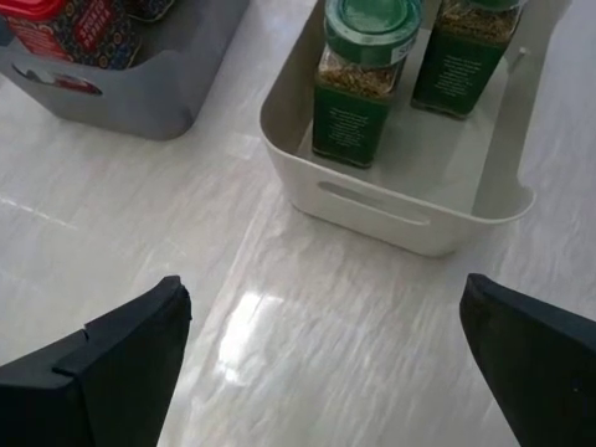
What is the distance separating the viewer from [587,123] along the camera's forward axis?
0.288 m

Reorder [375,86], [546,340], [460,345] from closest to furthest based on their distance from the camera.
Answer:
[546,340] < [375,86] < [460,345]

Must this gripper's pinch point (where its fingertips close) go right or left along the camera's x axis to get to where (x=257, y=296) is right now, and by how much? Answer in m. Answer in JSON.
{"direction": "left", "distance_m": 0.033}

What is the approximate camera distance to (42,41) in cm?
24.7

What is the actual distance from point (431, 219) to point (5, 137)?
1.026 feet

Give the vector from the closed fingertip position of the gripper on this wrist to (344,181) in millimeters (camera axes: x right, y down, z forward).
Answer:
(14, -40, 80)

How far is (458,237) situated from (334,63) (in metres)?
0.106

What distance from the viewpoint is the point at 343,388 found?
0.756 feet

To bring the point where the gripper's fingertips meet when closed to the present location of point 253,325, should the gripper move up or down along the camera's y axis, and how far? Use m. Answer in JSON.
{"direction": "down", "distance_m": 0.042}

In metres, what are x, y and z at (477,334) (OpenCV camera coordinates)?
(0.043, 0.027, 0.098)

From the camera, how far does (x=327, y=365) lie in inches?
9.26

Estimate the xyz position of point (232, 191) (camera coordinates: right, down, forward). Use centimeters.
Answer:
(-4.5, -2.2, 27.7)

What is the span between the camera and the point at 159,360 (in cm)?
8.3

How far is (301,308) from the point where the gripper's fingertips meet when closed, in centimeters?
14.2

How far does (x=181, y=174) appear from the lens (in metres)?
0.283

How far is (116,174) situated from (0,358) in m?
0.138

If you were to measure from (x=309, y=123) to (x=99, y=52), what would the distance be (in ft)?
0.510

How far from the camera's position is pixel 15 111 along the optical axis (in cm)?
30.7

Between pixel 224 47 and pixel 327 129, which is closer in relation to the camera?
pixel 327 129

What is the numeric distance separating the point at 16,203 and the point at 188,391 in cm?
18.3

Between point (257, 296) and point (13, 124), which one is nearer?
point (257, 296)

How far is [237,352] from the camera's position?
0.239m

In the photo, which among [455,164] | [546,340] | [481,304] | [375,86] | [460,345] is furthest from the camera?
[455,164]

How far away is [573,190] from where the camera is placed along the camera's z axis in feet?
0.885

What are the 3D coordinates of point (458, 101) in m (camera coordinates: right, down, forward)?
(0.107, -0.082, 0.271)

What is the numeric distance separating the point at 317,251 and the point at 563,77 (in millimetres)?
228

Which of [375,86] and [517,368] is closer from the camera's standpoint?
[517,368]
